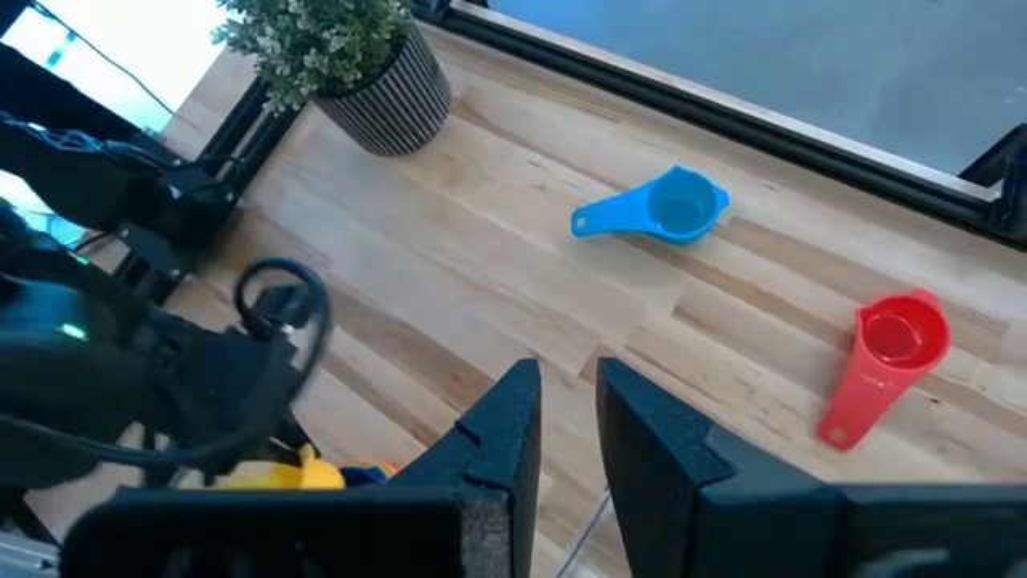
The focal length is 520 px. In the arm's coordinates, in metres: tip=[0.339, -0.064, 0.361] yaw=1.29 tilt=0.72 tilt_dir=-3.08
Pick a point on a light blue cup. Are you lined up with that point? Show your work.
Light blue cup: at (668, 209)
Where the gripper would land, going straight down: (658, 438)
Error right in the image ≈ 0.025 m
Error up in the image ≈ 0.203 m
Image right, in the arm's axes = (cos(yaw), sin(yaw)) = (cos(1.29), sin(1.29)) = (0.277, 0.961)
Image up, in the arm's axes = (-sin(yaw), cos(yaw)) = (-0.961, 0.277)
Move = error right × image right + error up × image up = 0.025 × (0.277, 0.961) + 0.203 × (-0.961, 0.277) = (-0.188, 0.080) m
Target = tip + move = (0.339, -0.064) + (-0.188, 0.080) = (0.151, 0.016) m
Distance to move = √((-0.188)² + 0.080²) = 0.204 m
Lined up (within 0.02 m)? 0.204 ≥ 0.02, so no
